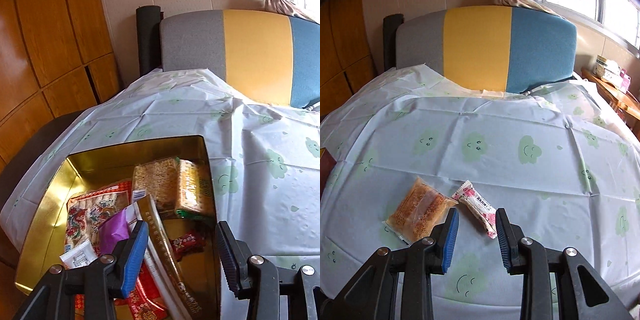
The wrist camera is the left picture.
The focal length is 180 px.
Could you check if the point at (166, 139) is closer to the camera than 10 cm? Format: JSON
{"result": false}

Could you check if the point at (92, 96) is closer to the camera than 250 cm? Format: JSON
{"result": true}

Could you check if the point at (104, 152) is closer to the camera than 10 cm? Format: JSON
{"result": false}

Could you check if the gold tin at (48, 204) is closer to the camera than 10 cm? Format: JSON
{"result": false}

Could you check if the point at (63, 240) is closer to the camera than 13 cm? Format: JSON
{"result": false}

